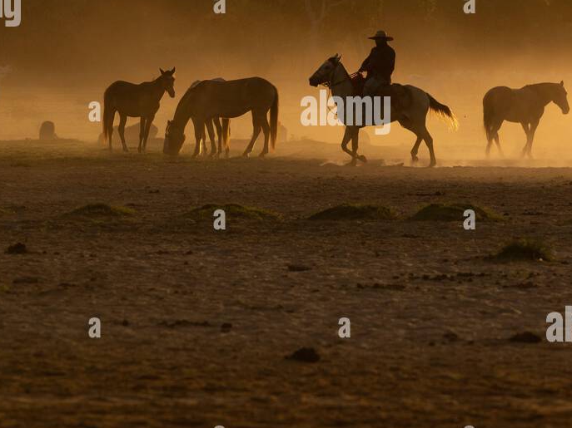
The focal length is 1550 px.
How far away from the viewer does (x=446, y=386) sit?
9684 millimetres

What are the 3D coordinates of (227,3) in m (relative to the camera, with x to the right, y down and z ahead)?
(-2.56, -9.23, 67.83)

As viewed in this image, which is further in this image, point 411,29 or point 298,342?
point 411,29

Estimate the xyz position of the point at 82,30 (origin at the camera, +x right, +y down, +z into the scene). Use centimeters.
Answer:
(-853, -769, 6499)

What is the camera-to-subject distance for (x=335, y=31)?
68.8m

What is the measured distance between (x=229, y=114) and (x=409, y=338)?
23.9m

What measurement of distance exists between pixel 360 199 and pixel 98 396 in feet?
45.9

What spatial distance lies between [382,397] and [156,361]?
1906mm

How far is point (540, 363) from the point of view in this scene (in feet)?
34.4

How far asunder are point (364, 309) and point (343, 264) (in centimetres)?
285

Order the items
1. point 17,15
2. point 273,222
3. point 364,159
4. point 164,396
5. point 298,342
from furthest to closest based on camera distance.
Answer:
point 17,15, point 364,159, point 273,222, point 298,342, point 164,396

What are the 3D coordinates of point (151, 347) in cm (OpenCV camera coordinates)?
(-95, 95, 1108)

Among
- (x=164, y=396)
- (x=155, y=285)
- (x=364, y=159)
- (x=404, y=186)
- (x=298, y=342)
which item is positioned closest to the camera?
(x=164, y=396)

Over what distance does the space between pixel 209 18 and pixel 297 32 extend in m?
3.95

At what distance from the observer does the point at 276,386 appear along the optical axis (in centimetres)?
968

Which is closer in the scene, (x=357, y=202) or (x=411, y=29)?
(x=357, y=202)

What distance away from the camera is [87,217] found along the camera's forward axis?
19753 mm

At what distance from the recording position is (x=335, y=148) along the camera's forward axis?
38478 mm

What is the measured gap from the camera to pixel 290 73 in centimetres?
6308

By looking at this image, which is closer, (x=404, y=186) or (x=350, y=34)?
(x=404, y=186)

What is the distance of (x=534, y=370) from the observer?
1025 cm

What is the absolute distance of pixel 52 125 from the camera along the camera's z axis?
42.1 m

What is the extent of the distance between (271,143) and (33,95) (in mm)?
20504
